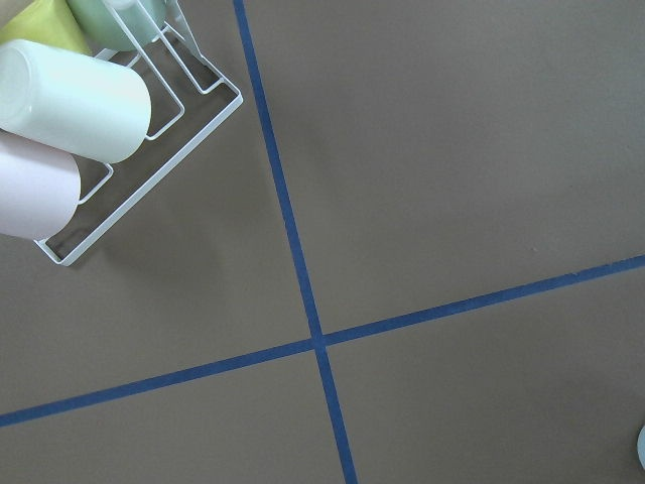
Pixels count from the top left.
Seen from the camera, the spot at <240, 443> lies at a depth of 39 cm.
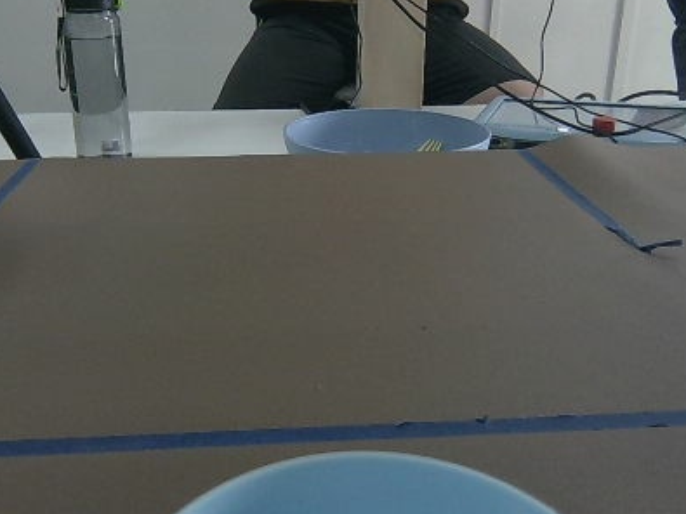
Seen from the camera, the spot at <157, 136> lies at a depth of 115 cm.
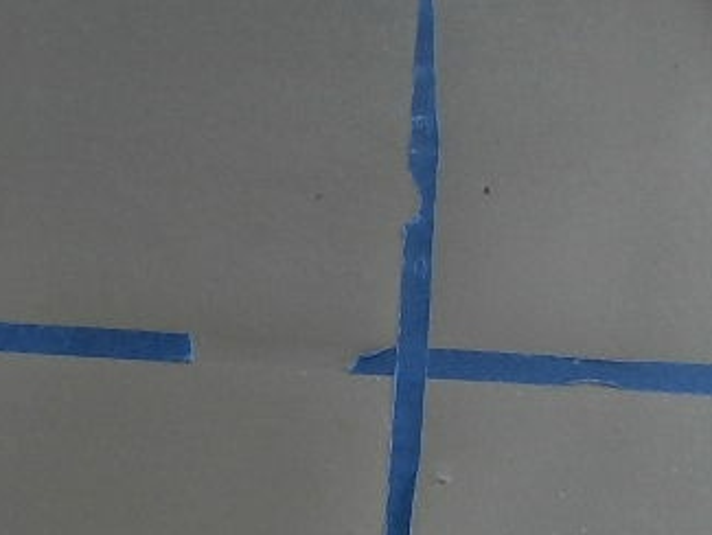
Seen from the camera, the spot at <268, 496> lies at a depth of 33 cm.
